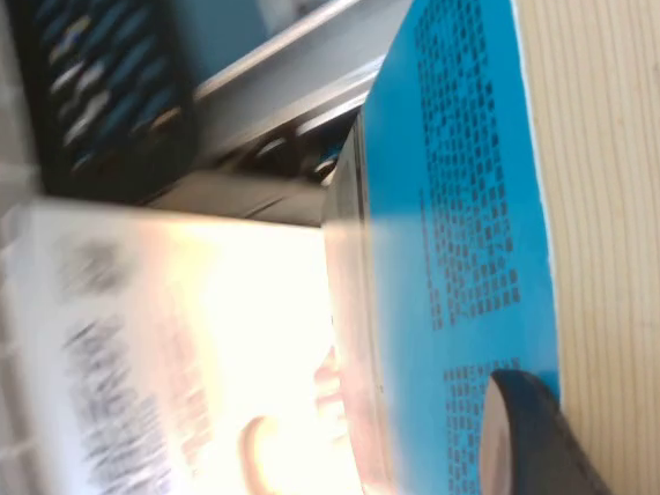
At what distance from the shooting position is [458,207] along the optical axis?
0.504 feet

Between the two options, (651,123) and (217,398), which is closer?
(651,123)

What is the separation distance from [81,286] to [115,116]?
82 millimetres

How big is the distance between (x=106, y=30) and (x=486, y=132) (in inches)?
9.84

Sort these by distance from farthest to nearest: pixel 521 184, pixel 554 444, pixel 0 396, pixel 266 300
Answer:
pixel 266 300
pixel 0 396
pixel 521 184
pixel 554 444

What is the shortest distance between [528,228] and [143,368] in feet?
0.76

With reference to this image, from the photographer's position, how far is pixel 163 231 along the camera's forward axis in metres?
0.35

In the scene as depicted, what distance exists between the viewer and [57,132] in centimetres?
34.4

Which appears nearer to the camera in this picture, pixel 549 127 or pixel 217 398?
pixel 549 127

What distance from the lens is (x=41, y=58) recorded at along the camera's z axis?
1.158ft

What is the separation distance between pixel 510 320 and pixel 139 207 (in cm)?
23.3

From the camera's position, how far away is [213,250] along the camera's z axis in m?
0.38

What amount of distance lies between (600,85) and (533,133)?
1.2 centimetres

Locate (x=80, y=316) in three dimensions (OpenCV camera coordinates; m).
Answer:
(-0.104, 0.029, 0.293)

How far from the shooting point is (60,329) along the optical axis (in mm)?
282

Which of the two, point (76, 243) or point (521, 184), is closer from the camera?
point (521, 184)

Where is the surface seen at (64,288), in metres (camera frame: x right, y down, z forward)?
(-0.111, 0.017, 0.291)

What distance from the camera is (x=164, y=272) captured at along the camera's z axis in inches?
13.55

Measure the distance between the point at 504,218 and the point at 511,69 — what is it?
2.7cm

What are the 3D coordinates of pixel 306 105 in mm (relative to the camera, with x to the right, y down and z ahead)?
(-11, -67, 329)

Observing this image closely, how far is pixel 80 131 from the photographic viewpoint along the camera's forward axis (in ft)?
1.10

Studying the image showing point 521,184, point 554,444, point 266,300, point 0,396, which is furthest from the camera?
point 266,300

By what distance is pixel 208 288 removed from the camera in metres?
0.37
